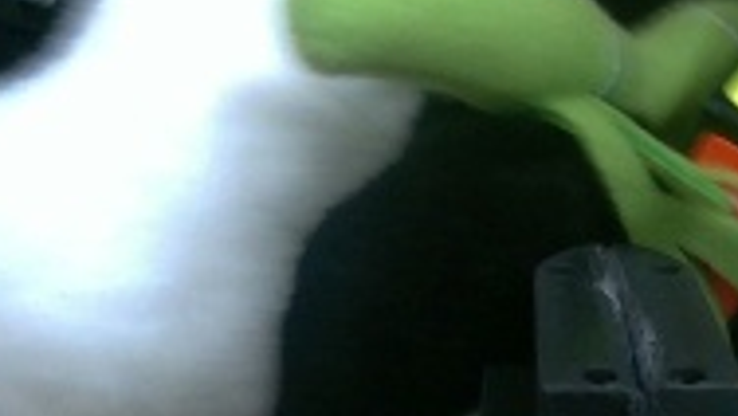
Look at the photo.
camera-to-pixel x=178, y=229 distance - 11 cm
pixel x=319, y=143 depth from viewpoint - 11 cm
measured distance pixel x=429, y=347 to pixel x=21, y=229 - 5 cm
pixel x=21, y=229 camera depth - 11 cm
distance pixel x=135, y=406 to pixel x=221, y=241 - 3 cm
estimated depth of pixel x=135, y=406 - 12 cm
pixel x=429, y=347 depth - 10 cm
